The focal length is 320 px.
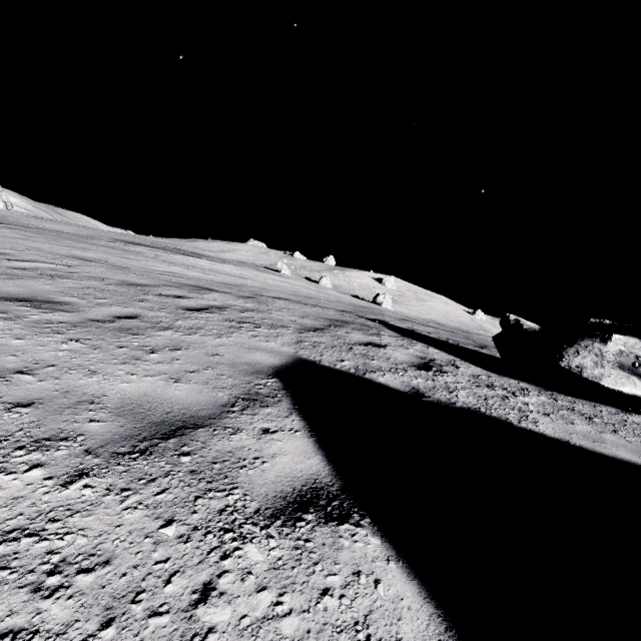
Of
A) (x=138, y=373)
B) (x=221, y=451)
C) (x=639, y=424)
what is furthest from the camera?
(x=639, y=424)

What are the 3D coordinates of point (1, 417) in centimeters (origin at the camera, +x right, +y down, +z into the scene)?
(-203, 61, 204)

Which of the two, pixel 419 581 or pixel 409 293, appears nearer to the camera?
pixel 419 581

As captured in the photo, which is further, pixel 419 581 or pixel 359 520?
pixel 359 520

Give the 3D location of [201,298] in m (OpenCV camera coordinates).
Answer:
(-2.55, -0.46, 6.90)

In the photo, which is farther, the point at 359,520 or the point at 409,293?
the point at 409,293

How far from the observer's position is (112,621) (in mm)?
1144

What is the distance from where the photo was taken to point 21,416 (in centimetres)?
208

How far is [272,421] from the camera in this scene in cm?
261

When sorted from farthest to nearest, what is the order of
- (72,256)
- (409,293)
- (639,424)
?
(409,293) → (72,256) → (639,424)

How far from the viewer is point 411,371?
4754mm

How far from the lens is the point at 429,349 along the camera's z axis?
6523 millimetres

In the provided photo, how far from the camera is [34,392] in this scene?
93.5 inches

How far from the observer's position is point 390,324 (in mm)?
9430

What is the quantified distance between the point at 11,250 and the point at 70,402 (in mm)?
8976

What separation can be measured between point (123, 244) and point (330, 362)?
17.3m

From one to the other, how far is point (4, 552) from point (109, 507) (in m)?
0.37

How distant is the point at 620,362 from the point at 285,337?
497 cm

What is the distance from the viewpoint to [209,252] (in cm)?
7100

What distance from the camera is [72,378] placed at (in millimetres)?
2678

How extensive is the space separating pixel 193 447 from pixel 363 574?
1.26m

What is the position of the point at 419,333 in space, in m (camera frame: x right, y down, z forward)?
(2.78, 0.35, 9.02)

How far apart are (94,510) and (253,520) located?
76cm
